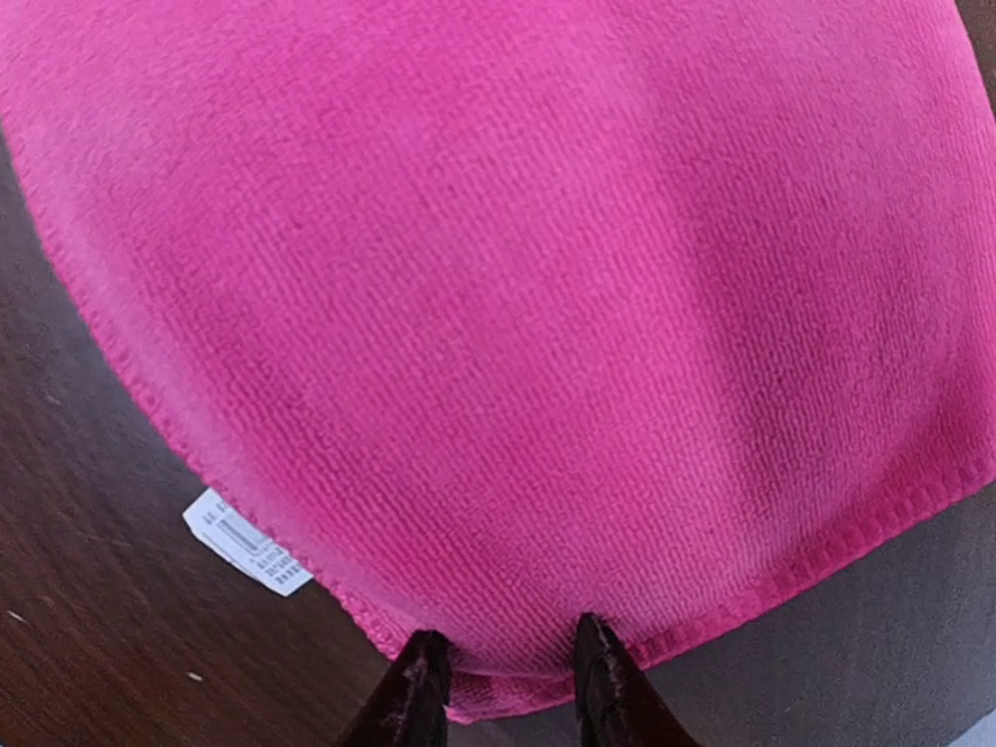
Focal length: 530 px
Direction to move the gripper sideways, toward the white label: left.
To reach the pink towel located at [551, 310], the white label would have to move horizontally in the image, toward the right.
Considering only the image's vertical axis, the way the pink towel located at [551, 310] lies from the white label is up.
